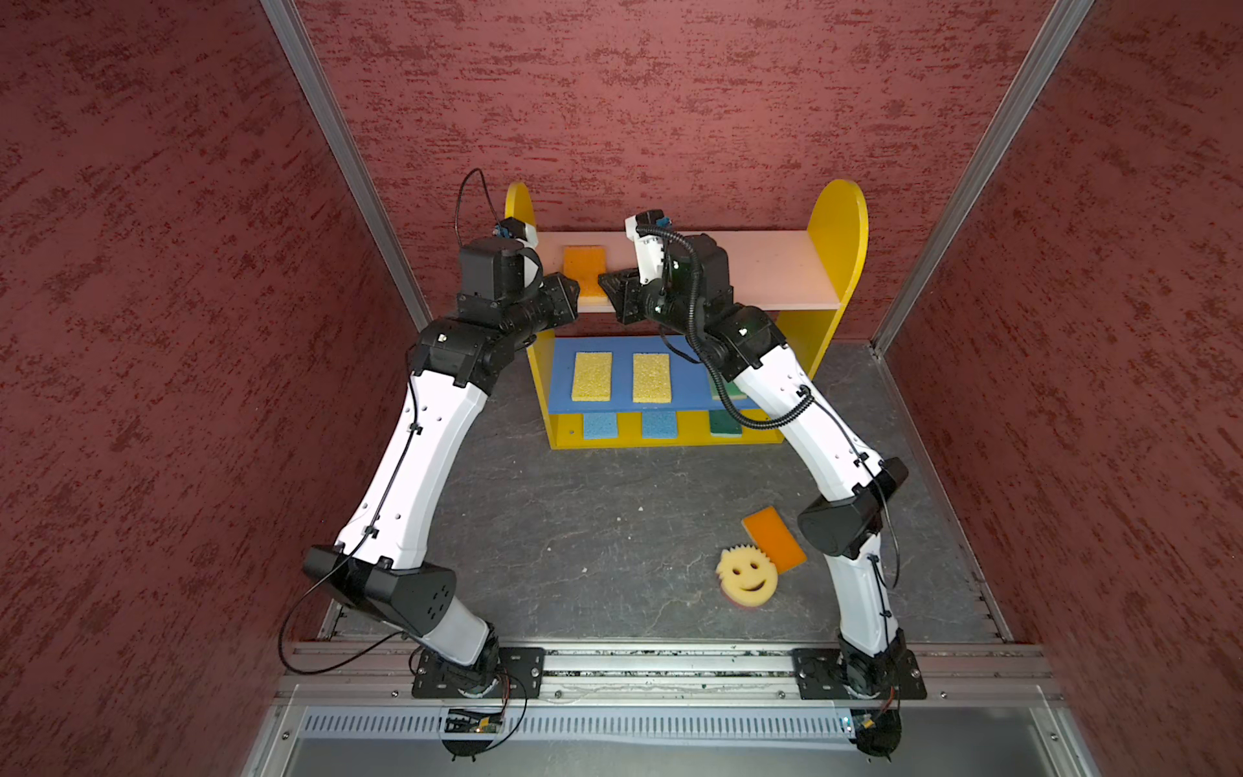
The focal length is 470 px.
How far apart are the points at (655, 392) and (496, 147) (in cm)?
55.4
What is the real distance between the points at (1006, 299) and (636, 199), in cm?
72.4
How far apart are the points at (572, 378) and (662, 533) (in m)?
0.354
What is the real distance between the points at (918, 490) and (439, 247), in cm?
116.6
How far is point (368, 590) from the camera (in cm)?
39.8
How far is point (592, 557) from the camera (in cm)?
87.7
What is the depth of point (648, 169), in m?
0.911
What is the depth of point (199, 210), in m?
0.602
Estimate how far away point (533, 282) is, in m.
0.566
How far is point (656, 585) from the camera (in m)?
0.848
